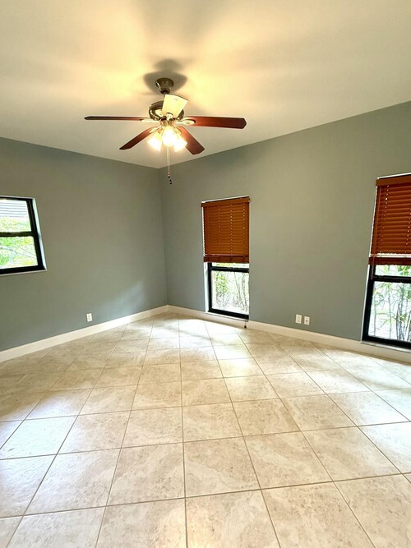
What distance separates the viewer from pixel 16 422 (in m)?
2.02

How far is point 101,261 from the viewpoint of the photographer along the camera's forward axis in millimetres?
4113

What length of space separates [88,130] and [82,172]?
0.92 metres

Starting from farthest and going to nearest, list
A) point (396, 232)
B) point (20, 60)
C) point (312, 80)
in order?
point (396, 232)
point (312, 80)
point (20, 60)

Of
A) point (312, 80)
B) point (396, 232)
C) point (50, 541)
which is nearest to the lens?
point (50, 541)

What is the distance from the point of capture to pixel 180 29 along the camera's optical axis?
5.76ft

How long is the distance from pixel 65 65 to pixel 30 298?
2.57 meters

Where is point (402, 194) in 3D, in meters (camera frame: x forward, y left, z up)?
(2.80, -1.96, 0.76)

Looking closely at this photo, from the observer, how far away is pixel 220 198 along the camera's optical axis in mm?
4133

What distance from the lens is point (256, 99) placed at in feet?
8.55

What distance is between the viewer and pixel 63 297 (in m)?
3.70

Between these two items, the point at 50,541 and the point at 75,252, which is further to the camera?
the point at 75,252

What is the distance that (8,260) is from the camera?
3.27 m

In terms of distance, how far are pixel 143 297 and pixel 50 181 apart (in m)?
2.16

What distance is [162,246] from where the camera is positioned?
5.01 metres

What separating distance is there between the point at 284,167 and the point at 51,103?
2540 millimetres

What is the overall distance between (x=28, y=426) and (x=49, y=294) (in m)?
1.97

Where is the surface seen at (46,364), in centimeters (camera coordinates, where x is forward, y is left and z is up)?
(303, 188, -109)

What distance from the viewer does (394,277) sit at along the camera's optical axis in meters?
2.90

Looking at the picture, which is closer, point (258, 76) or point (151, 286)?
point (258, 76)

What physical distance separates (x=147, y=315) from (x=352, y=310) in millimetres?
3263

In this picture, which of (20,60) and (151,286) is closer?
(20,60)

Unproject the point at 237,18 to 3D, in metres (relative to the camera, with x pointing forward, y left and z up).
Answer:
(1.71, -0.18, 1.44)
